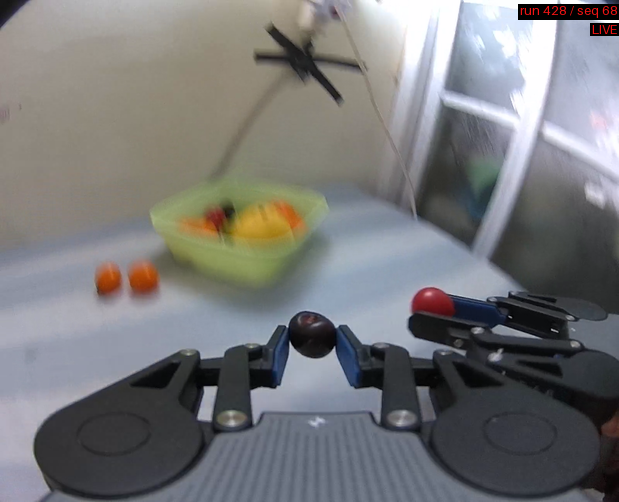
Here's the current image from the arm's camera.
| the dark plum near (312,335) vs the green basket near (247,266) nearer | dark plum |
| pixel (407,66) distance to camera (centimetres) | 48.3 |
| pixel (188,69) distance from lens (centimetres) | 31.0 |
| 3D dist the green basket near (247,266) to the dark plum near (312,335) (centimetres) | 14.1 |
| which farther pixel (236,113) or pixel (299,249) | pixel (236,113) |
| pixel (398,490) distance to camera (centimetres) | 3.8 |
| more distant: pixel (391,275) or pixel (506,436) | pixel (391,275) |
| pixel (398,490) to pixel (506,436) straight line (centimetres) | 2.9 |
